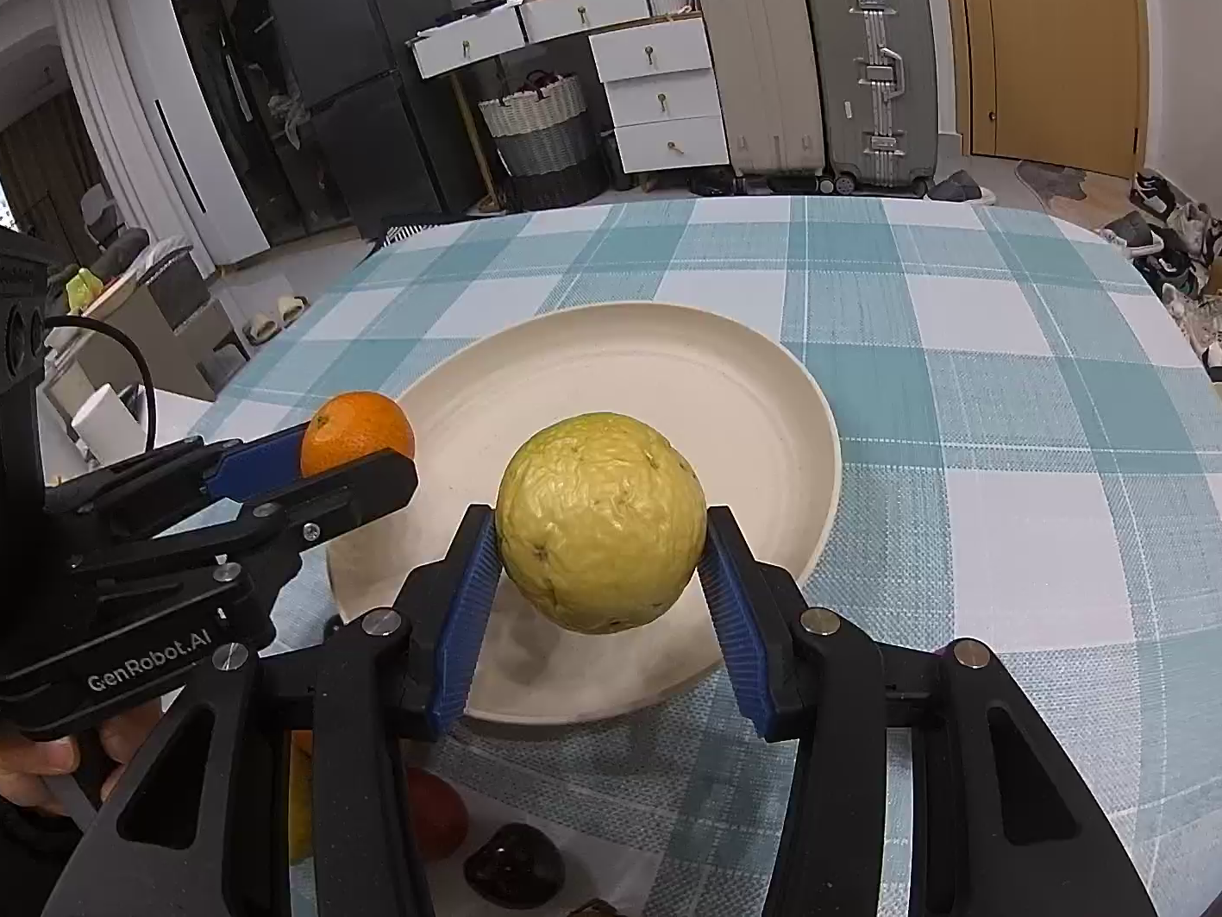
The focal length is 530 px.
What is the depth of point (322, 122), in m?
1.935
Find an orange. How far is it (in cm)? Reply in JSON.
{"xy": [354, 430], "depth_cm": 18.3}
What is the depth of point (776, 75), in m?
1.475
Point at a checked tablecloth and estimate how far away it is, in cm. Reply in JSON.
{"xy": [1005, 486], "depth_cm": 16.5}
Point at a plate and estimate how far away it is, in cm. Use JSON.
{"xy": [661, 366], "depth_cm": 25.9}
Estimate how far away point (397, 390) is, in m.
0.318
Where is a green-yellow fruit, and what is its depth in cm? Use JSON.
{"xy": [602, 523], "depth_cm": 10.1}
